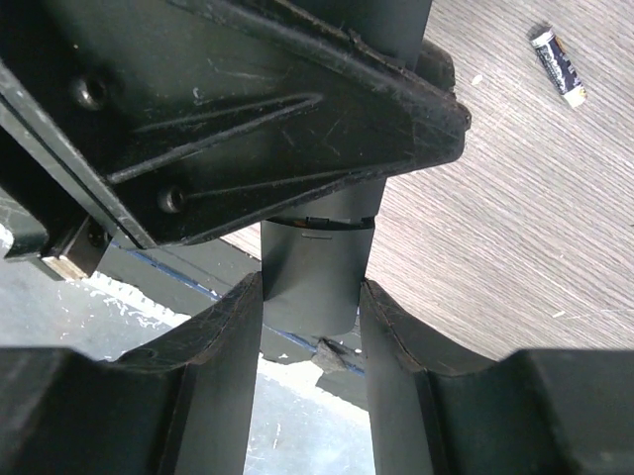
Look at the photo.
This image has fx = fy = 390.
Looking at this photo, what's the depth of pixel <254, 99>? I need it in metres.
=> 0.083 metres
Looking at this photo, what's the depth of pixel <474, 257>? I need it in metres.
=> 0.271 metres
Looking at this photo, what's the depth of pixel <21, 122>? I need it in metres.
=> 0.070 metres
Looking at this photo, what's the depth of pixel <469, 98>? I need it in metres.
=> 0.213 metres
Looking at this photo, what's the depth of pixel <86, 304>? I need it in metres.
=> 0.375 metres
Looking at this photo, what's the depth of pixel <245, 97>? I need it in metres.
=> 0.082 metres
